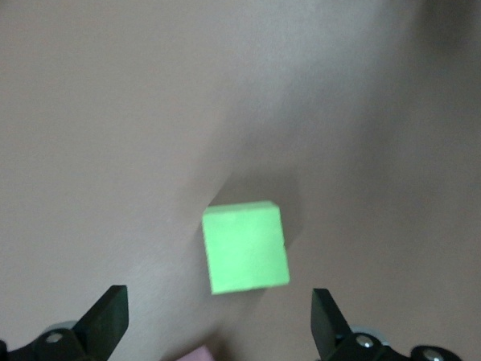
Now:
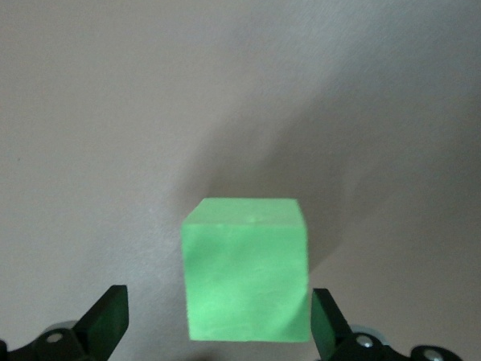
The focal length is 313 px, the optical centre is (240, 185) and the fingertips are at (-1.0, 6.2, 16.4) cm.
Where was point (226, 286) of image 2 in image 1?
[234, 252]
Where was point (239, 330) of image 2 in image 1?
[244, 282]
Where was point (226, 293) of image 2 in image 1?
[234, 256]
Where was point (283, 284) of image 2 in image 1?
[269, 246]
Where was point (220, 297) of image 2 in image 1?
[231, 259]
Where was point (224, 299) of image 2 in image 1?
[233, 260]
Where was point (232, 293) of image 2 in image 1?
[238, 256]
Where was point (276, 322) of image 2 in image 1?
[267, 272]
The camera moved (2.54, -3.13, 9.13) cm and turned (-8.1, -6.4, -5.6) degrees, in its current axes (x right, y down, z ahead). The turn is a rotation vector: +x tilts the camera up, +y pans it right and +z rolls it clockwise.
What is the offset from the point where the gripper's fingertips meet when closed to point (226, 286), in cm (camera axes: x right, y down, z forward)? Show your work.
In image 1: (234, 252)
Lens distortion: small
With the camera's turn undone = (234, 252) rotated by (8.1, 6.4, 5.6) degrees = (265, 208)
Disparity in y = 208 - 286 = -78 px
Pixels from centre = 208 - 185 = 23 px
Depth = (focal length * move down - pixels from centre * move ahead) / disparity = (313 * (-3.13) - 23 * 9.13) / (-78) = (-979.69 - 209.99) / (-78) = -1189.68 / (-78) = 15.3 cm
Right of the camera = (x - centre x) * depth / focal length = (226 - 240) * 15.3 / 313 = -0.7 cm
Down from the camera = (y - centre y) * depth / focal length = (286 - 185) * 15.3 / 313 = 4.9 cm
Offset = (right, down, depth) - fingertips = (-0.7, 4.9, 15.3) - (-1.0, 6.2, 16.4) = (0.3, -1.3, -1.1) cm
Between the fingers? maybe
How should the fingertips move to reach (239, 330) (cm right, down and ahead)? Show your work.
In image 1: (244, 282)
Lens distortion: small
With the camera's turn undone = (244, 282) rotated by (8.1, 6.4, 5.6) degrees = (271, 237)
Disparity in y = 237 - 330 = -93 px
Pixels from centre = 237 - 185 = 52 px
Depth = (focal length * move down - pixels from centre * move ahead) / disparity = (313 * (-3.13) - 52 * 9.13) / (-93) = (-979.69 - 474.76) / (-93) = -1454.45 / (-93) = 15.6 cm
Right of the camera = (x - centre x) * depth / focal length = (239 - 240) * 15.6 / 313 = 0.0 cm
Down from the camera = (y - centre y) * depth / focal length = (330 - 185) * 15.6 / 313 = 7.2 cm
Offset = (right, down, depth) - fingertips = (0.0, 7.2, 15.6) - (-1.0, 6.2, 16.4) = (1.0, 1.0, -0.8) cm
Between the fingers? maybe
